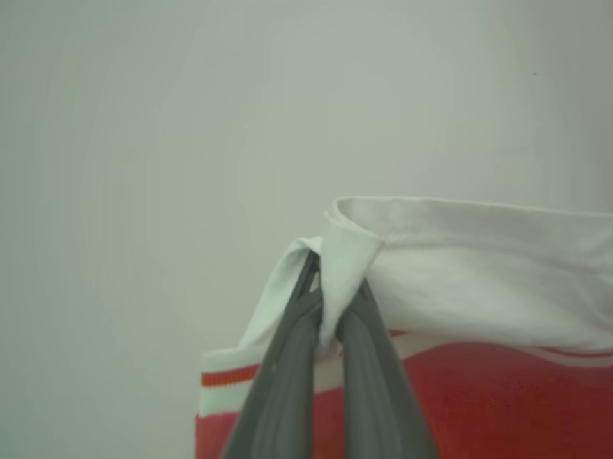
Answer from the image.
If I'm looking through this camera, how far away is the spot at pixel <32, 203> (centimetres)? About 31.2 cm.
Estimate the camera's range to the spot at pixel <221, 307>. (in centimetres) About 34.2 cm.
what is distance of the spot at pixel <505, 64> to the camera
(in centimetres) About 42.4 cm.
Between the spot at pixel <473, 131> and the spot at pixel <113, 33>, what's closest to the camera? The spot at pixel <113, 33>.
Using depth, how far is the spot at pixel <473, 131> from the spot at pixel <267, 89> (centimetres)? About 28.0 cm.
